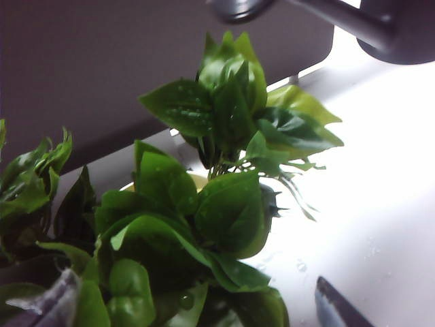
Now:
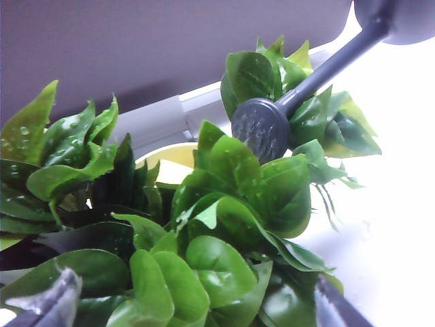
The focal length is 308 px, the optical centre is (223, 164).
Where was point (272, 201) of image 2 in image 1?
[218, 219]
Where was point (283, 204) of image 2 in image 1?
[230, 221]
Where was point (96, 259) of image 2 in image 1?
[25, 294]
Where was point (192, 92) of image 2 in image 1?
hidden
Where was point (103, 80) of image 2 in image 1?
[95, 122]
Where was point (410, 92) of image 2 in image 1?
[408, 103]
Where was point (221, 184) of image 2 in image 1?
[153, 205]
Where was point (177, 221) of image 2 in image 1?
[98, 246]
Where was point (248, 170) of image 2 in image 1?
[183, 188]
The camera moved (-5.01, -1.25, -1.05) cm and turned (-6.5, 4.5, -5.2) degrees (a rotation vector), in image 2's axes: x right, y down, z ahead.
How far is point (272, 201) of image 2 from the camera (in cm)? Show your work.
Match in image 1: (218, 219)
Lens distortion: small
Corrected for the turn = (218, 219) rotated by (6.5, -4.5, 5.2) degrees = (191, 182)
Parallax in x = 191 - 272 = -81 px
Pixels from centre = 191 - 223 = -32 px
Depth = (focal length * move right - pixels from centre * move ahead) / parallax = (308 * (-5.01) - (-32) * (-1.05)) / (-81) = (-1543.08 - 33.6) / (-81) = -1576.68 / (-81) = 19.5 cm
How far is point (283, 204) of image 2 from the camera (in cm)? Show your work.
Match in image 1: (230, 221)
Lens distortion: small
Corrected for the turn = (230, 221) rotated by (6.5, -4.5, 5.2) degrees = (202, 185)
Parallax in x = 202 - 283 = -81 px
Pixels from centre = 202 - 223 = -21 px
Depth = (focal length * move right - pixels from centre * move ahead) / parallax = (308 * (-5.01) - (-21) * (-1.05)) / (-81) = (-1543.08 - 22.05) / (-81) = -1565.13 / (-81) = 19.3 cm
